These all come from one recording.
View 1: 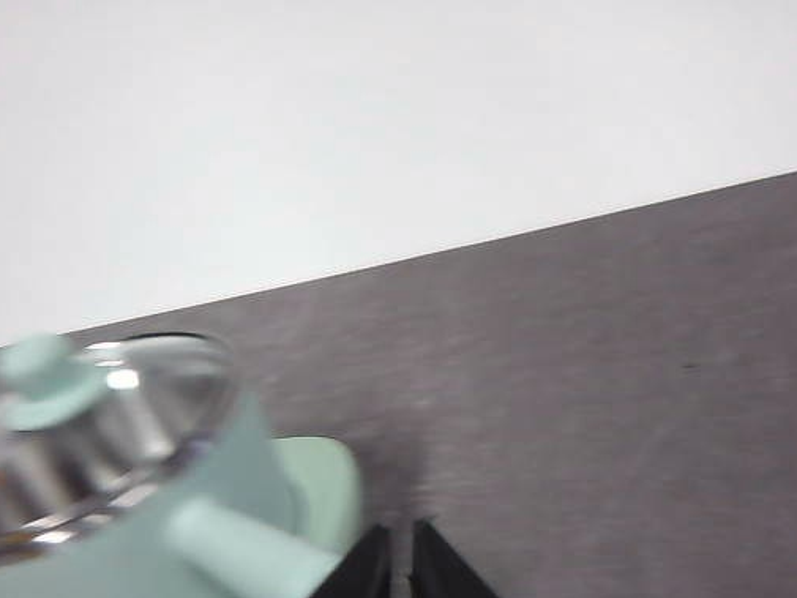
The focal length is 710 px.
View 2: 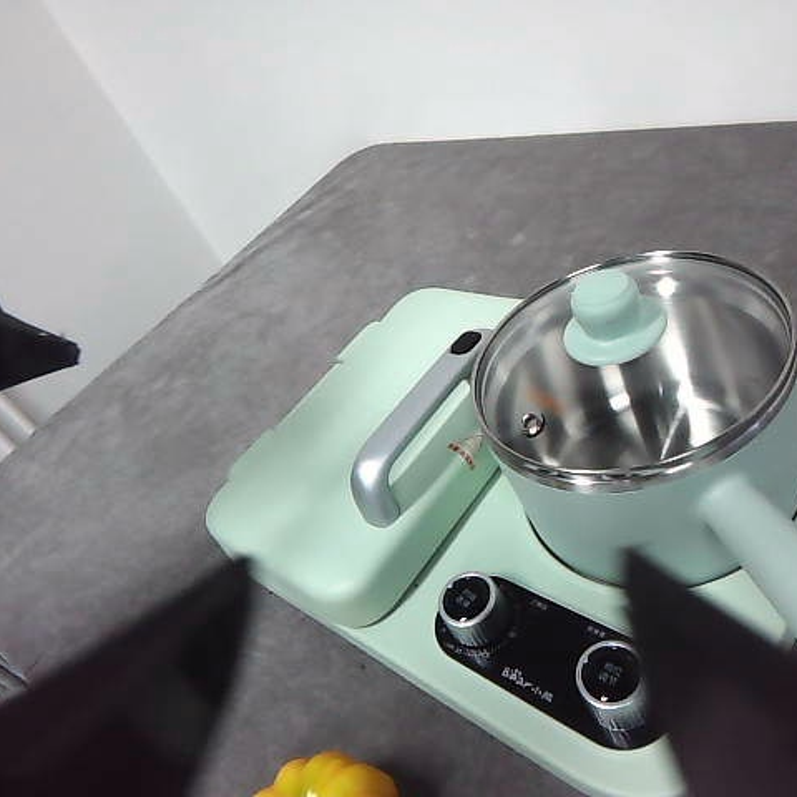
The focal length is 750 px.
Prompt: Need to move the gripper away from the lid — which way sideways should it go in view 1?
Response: right

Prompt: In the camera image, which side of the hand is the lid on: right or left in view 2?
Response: right

